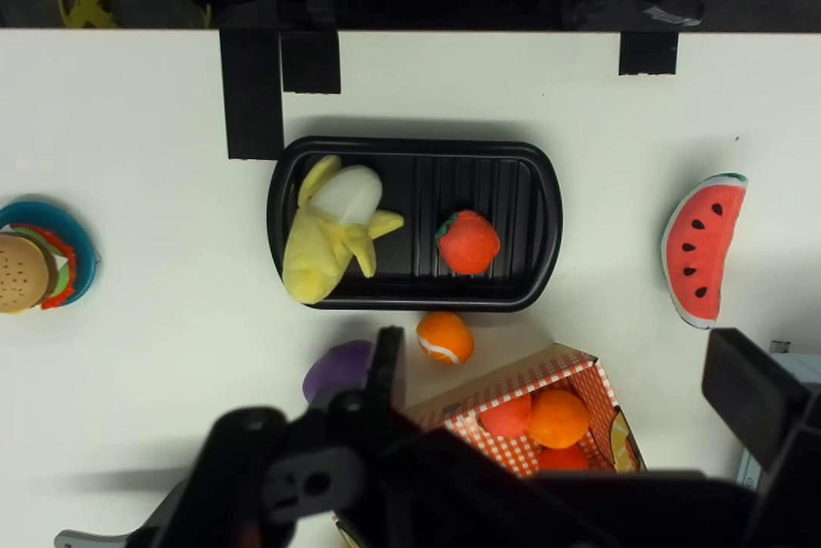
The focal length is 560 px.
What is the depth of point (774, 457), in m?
0.13
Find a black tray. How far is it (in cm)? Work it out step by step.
Pixel: (519, 293)
Edge pixels: (412, 310), (416, 138)
Size in the image = √((416 - 412)² + (310 - 138)²) = 172 px
Physical size ≈ 15.4 cm
Distance = focal length × physical size / size in the image = 560 × 15.4 / 172 = 50.1 cm
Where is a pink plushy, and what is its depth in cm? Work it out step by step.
Pixel: (505, 418)
Edge pixels: (483, 428), (530, 412)
Size in the image = √((530 - 483)² + (428 - 412)²) = 50 px
Physical size ≈ 4.6 cm
Distance = focal length × physical size / size in the image = 560 × 4.6 / 50 = 51.5 cm
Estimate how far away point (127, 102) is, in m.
0.48
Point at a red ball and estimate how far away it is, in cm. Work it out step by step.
Pixel: (562, 458)
Edge pixels: (537, 459), (585, 457)
Size in the image = √((585 - 537)² + (459 - 457)²) = 48 px
Physical size ≈ 4.6 cm
Distance = focal length × physical size / size in the image = 560 × 4.6 / 48 = 53.7 cm
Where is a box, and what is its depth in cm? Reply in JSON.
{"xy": [597, 380], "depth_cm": 46.7}
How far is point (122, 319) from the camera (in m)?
0.54
